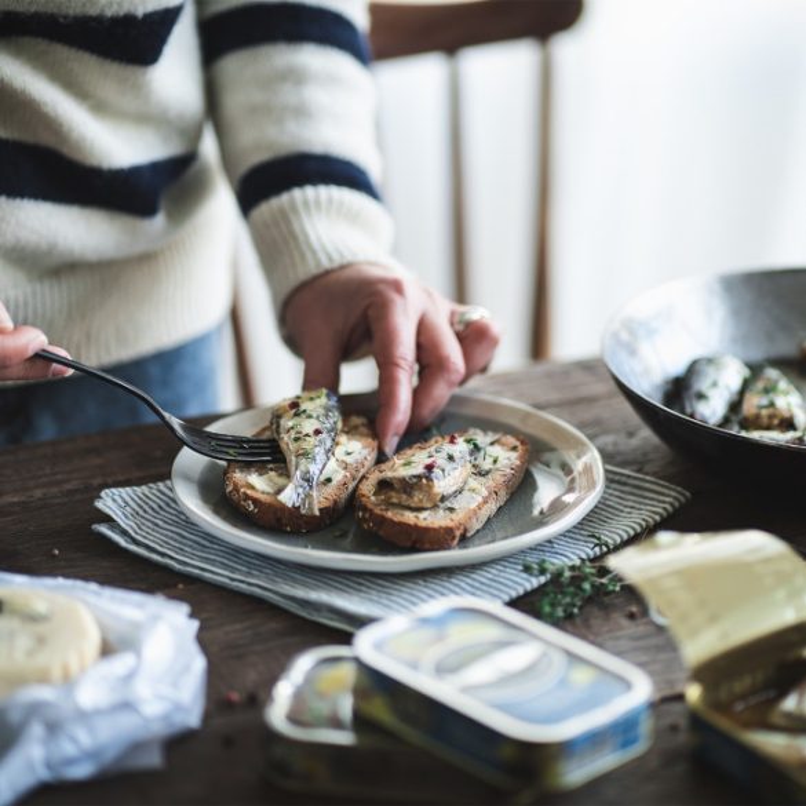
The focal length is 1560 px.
Compute the depth of the sardine tin lid at (491, 713) in camera coordinates. Report lengths in millimeters. Digits only. 550
Which is further off, the point at (502, 653) or the metal fork? metal fork
the camera and the striped linen napkin more than 500 mm apart? yes
Camera distance of the slice of bread at (451, 509) in millimeters? Digits only. 736
Depth of the white ceramic plate from the viewer in millimeters? Digits only. 723
Please report the distance between the lens and the point at (193, 303). Report lengths in millimeters. Digits only. 1040
Which lies at a shorter distance from the camera: the point at (149, 360) or the point at (794, 690)? point at (794, 690)
